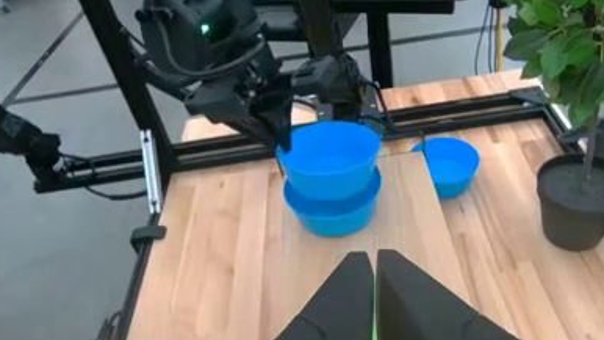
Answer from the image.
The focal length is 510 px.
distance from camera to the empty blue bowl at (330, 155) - 62.7 centimetres.
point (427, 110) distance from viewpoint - 99.4 centimetres.
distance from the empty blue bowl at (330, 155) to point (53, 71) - 333.3 centimetres.
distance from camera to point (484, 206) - 79.6 centimetres.
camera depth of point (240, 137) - 102.1 centimetres.
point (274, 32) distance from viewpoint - 130.1 centimetres.
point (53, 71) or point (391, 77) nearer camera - Point (391, 77).
